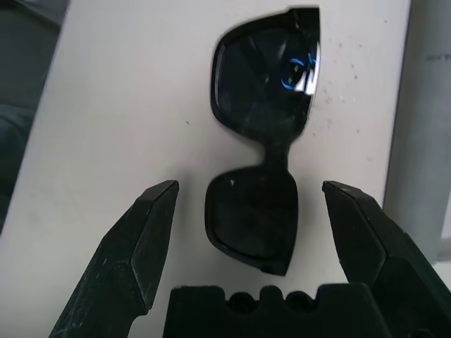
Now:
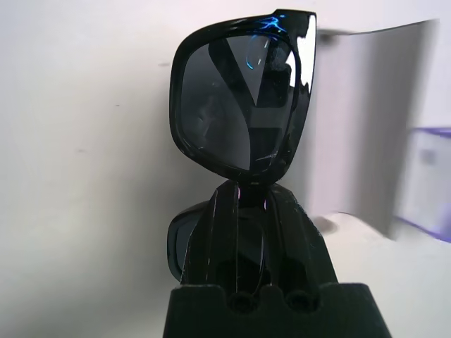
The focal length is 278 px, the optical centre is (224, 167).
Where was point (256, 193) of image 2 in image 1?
moved
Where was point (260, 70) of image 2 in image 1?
moved
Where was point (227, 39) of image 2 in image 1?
moved
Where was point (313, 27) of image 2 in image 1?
moved
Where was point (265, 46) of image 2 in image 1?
moved
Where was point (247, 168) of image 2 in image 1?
moved
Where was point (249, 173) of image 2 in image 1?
moved
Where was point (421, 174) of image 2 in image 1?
out of view
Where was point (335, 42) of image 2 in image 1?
out of view
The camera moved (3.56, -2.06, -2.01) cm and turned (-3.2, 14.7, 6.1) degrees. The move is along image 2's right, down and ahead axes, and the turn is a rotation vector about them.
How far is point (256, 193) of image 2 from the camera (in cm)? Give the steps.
Same point in image 1: it moved, so can't triangulate
Depth by eye ≈ 11.7 cm
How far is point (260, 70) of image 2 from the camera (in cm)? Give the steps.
Same point in image 1: it moved, so can't triangulate
Depth by eye ≈ 10.4 cm
